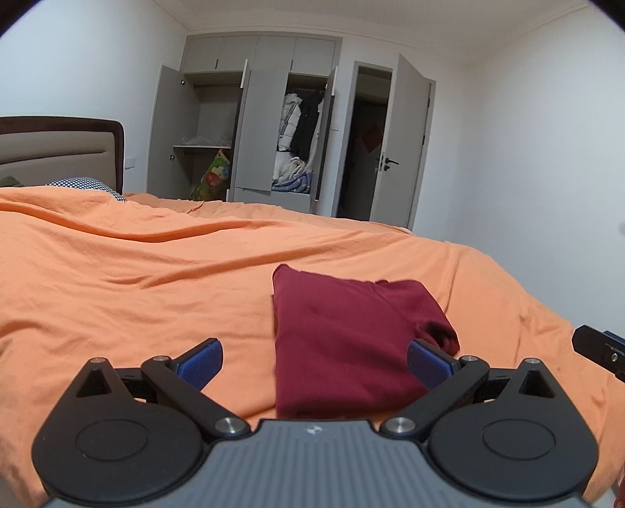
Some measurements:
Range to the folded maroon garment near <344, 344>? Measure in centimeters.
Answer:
Maybe 30.8 cm.
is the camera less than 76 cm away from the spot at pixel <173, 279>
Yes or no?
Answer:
Yes.
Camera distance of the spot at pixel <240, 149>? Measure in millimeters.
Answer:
Roughly 2736 mm.
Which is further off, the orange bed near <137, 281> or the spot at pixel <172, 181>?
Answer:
The spot at pixel <172, 181> is deeper.
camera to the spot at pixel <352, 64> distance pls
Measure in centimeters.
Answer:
244.5 cm from the camera.
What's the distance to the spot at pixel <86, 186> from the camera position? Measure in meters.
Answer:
It's about 1.179 m away.
